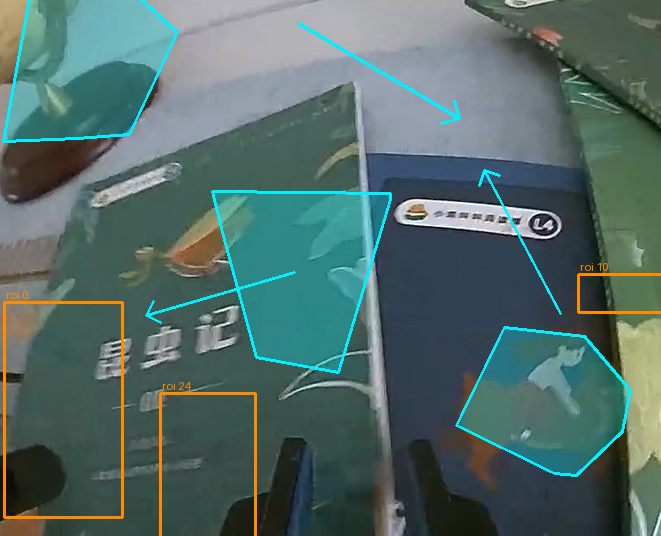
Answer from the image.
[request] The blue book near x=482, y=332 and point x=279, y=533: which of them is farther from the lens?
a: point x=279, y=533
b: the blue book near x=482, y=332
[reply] b: the blue book near x=482, y=332
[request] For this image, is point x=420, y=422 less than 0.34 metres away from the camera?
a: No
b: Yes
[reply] b: Yes
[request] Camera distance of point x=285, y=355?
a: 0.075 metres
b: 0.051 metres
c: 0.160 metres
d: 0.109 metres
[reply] c: 0.160 metres
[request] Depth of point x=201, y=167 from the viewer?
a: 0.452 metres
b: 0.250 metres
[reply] b: 0.250 metres
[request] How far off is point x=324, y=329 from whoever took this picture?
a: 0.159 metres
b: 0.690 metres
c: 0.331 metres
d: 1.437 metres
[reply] a: 0.159 metres
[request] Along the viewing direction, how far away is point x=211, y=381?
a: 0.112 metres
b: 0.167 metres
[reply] b: 0.167 metres
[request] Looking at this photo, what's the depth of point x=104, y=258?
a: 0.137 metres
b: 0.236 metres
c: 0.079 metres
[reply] b: 0.236 metres
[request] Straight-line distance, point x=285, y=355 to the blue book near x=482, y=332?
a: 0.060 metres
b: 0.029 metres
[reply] a: 0.060 metres
